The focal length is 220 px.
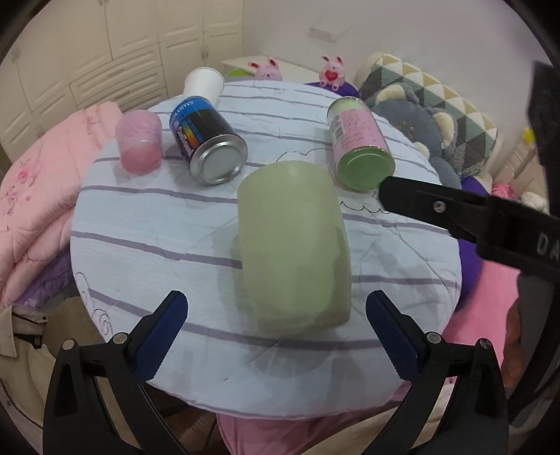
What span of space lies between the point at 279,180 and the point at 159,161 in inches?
7.21

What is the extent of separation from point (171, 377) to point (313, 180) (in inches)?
6.79

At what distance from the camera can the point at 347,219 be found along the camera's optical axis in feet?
0.687

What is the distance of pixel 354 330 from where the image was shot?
148mm

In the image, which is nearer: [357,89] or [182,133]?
[182,133]

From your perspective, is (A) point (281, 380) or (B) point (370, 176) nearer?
(A) point (281, 380)

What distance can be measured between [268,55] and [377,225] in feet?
6.140

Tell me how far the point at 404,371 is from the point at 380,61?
3.778 feet

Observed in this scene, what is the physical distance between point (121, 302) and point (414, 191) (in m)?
0.224

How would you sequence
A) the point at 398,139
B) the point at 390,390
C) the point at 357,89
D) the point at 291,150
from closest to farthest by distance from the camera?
the point at 390,390
the point at 291,150
the point at 398,139
the point at 357,89

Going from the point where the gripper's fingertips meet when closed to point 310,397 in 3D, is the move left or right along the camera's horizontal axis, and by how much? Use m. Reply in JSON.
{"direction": "right", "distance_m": 0.026}

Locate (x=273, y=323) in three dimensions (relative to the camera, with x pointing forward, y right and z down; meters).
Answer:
(0.113, -0.001, 0.052)

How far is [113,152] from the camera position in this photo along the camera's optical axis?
25.3 cm

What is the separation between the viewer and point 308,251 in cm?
11.5

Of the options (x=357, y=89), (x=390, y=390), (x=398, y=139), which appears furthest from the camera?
(x=357, y=89)

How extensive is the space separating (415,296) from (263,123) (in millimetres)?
301

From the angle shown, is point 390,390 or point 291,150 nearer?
point 390,390

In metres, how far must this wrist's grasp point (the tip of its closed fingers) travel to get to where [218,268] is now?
0.063

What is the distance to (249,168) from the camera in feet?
0.792

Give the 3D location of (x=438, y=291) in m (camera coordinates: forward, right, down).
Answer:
(0.168, 0.167, 0.063)

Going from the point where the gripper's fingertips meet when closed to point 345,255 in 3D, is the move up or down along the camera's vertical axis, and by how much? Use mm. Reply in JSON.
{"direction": "up", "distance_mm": 19}

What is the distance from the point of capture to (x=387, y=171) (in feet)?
0.664

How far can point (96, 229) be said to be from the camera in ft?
0.596

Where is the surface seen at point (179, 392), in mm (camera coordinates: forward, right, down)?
(113, -70, 119)

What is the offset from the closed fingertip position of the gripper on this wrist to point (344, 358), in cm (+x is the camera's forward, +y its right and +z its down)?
(0.5, 5.3, 6.1)

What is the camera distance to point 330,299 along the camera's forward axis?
0.113 metres

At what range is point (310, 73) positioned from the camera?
116.5 centimetres
